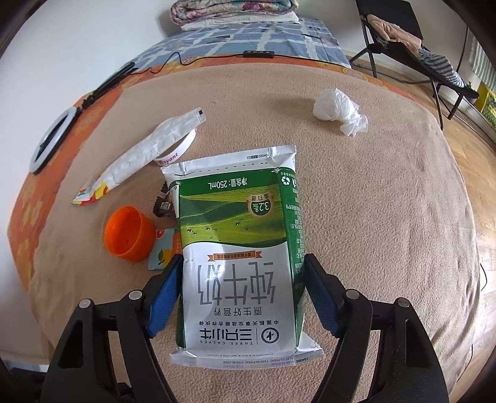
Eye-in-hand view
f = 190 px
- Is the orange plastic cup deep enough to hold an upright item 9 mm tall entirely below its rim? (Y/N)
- Y.
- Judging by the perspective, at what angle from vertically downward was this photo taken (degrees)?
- 27 deg.
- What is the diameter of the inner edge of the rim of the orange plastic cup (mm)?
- 41 mm.
